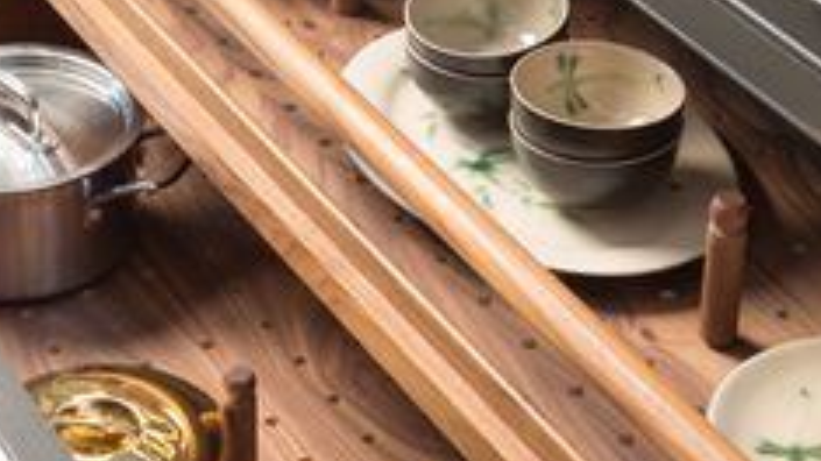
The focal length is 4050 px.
For this image, is the brass pot less than 2 m away from the camera? True or false?
Answer:
False
Depth reading at the spot at (281,410) (m)? Just the number.
Answer:
2.73
How far off is the saucepan lid from whoever took this picture (m)? Just the number.
Answer:
2.80
what is distance of the plate with green leaf pattern at (522,204) to the camera
Measure in m. Just the number.
Answer:
2.53
What is the distance between the camera and the spot at (176,288) (m)? Just the number.
Answer:
2.84
Please estimate how far the plate with green leaf pattern at (522,204) lies from the saucepan lid at (5,120). Measure in m. Just the number.
Answer:
0.45
The spot at (393,448) is how far from the camera (m)? Just the number.
Answer:
2.71
